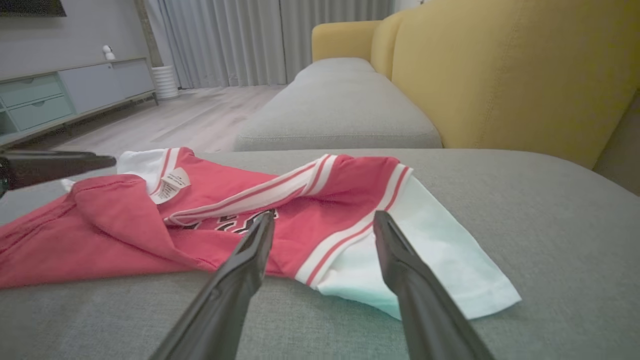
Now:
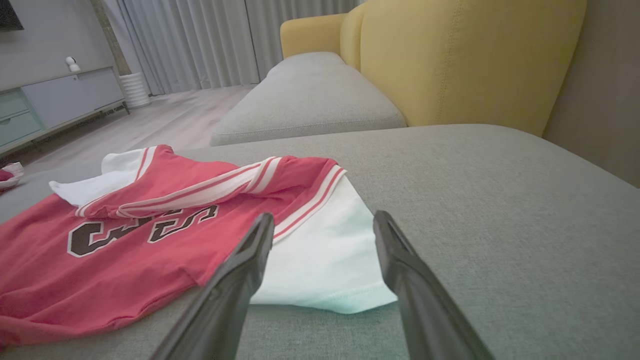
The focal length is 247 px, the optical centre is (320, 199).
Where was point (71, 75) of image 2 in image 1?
[106, 63]
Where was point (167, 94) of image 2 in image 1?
[196, 88]
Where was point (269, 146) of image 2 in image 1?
[294, 157]
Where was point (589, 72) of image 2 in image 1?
out of view
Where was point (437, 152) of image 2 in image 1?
[489, 185]
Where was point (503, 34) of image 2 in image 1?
[564, 56]
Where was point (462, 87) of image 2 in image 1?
[511, 109]
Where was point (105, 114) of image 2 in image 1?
[135, 103]
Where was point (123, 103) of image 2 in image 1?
[153, 94]
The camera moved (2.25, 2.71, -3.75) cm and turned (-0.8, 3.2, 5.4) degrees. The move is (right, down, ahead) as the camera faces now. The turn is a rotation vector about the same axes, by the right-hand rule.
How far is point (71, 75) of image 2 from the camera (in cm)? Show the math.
Same point in image 1: (106, 63)
Lens distortion: too large to triangulate
Estimated depth ~ 200.4 cm
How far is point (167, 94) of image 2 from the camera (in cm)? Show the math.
Same point in image 1: (196, 88)
Lens distortion: small
Without the rotation = (196, 88) rotated by (0.8, -3.2, -5.4) degrees = (167, 94)
Parallax in x = 167 - 167 = 0 px, too small to triangulate
Estimated depth ~ 357.7 cm
